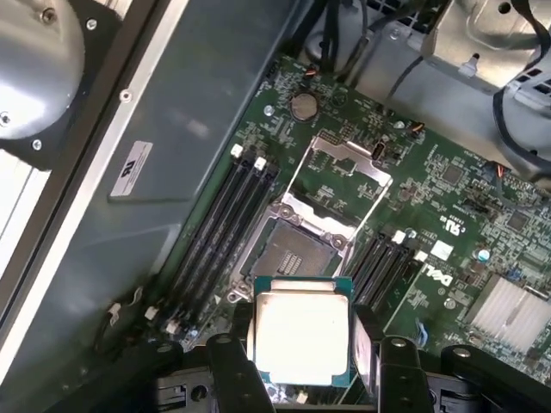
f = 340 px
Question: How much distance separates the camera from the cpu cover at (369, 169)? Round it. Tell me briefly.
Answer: Roughly 9 inches.

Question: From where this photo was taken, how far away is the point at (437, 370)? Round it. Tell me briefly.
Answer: 4 inches, roughly.

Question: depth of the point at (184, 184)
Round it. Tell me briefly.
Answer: I'd estimate 9 inches.

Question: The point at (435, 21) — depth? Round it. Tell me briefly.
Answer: Roughly 7 inches.

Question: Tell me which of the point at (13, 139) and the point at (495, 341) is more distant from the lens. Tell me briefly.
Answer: The point at (13, 139) is deeper.

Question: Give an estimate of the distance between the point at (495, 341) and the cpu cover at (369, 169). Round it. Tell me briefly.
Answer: approx 6 inches

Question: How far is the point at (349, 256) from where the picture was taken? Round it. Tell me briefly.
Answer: Its depth is about 10 inches.

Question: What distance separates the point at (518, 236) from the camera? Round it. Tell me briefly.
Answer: 10 inches or so.

